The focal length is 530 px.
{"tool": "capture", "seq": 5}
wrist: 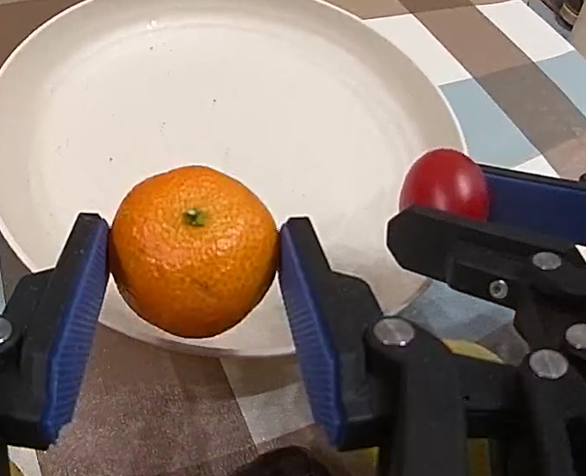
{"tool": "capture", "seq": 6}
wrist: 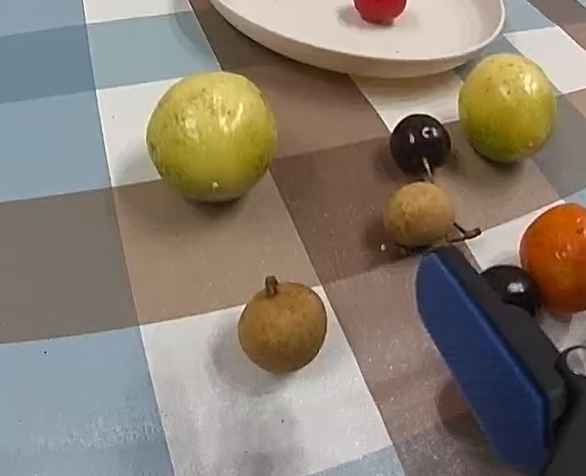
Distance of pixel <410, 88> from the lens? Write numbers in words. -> two hundred seventy-three millimetres
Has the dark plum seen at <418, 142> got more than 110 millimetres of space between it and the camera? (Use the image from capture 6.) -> yes
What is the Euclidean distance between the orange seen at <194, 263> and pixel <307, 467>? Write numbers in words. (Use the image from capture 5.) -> seventy-four millimetres
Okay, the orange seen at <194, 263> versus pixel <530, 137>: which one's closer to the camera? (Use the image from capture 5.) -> the orange seen at <194, 263>
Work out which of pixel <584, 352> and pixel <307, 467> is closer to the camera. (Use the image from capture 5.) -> pixel <584, 352>
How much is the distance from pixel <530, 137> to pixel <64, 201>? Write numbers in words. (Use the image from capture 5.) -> two hundred thirty-nine millimetres
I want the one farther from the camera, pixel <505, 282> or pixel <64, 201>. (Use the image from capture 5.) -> pixel <64, 201>
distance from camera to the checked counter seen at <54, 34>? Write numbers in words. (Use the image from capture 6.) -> two hundred sixty-three millimetres
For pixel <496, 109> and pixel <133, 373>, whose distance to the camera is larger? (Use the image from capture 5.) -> pixel <496, 109>
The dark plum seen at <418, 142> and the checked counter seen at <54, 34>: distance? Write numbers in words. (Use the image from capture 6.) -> two hundred eight millimetres
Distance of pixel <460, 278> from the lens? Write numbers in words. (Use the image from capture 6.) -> one hundred four millimetres
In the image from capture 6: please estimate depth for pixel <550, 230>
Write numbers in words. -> one hundred seventy-nine millimetres
